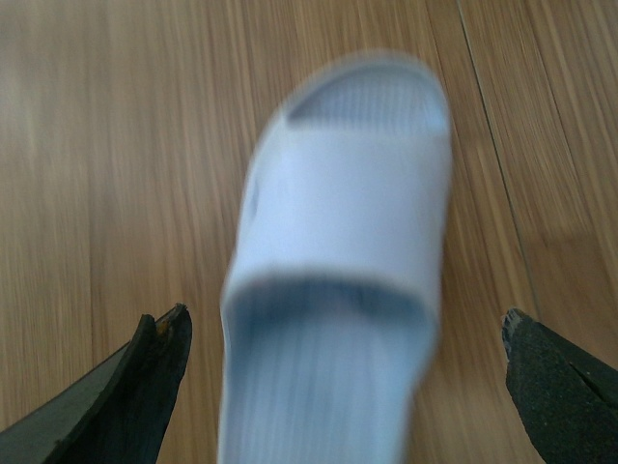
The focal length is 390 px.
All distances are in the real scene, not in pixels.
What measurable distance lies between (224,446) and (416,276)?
0.119m

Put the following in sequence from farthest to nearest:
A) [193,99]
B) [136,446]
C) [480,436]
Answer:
[193,99]
[480,436]
[136,446]

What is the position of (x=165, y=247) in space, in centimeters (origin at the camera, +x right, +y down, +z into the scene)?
(-8.1, 0.6, 21.8)

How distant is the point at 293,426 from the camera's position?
176 mm

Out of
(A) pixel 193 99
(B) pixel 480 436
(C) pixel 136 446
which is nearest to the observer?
(C) pixel 136 446

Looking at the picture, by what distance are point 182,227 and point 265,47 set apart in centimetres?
12.3

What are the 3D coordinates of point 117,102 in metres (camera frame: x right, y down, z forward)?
(-0.122, -0.085, 0.245)

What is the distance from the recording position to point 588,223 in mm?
195

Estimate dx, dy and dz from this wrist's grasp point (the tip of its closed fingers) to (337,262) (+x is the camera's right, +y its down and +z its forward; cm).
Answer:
(0.2, -1.2, 3.8)

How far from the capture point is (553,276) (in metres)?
0.191

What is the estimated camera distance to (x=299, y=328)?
186 millimetres

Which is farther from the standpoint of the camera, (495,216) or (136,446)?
(495,216)

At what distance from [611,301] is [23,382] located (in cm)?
31.2

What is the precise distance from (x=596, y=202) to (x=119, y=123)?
0.276 m

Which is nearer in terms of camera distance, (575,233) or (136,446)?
(136,446)

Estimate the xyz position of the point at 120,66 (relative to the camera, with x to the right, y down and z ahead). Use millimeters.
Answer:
(-123, -112, 250)

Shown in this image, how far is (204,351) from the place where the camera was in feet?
0.669

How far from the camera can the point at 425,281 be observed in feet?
0.493

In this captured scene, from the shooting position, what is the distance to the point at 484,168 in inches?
8.09

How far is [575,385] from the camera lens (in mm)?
74

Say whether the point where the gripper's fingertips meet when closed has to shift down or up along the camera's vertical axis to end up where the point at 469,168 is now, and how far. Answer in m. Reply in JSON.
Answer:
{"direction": "up", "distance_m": 0.058}

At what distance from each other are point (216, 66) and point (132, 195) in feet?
0.314

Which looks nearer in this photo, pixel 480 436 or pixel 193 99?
pixel 480 436

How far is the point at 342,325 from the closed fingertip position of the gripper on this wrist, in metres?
0.084

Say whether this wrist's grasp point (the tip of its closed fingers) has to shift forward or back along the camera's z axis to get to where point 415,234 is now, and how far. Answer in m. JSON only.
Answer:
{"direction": "forward", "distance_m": 0.053}

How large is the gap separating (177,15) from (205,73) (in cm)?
5.2

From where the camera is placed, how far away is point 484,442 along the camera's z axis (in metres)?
0.180
